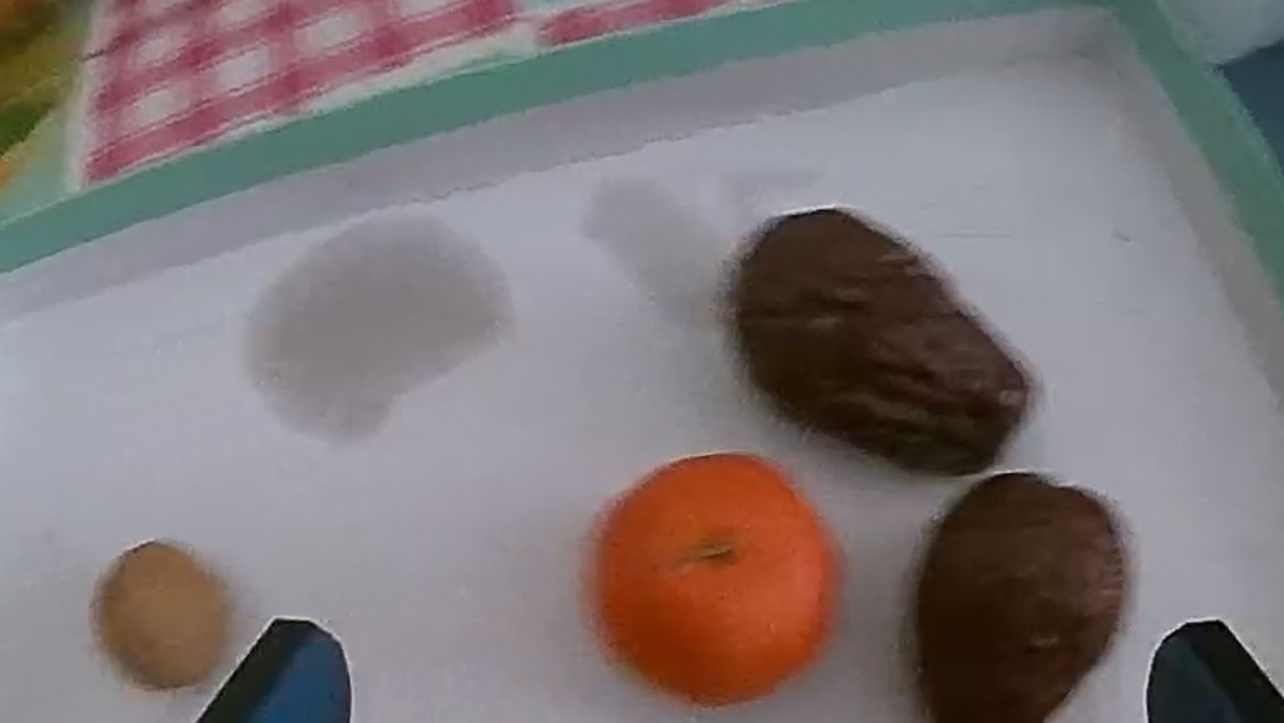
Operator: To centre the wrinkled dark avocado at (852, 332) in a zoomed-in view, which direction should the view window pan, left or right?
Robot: Right
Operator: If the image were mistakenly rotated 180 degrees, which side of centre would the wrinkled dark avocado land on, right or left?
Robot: Left
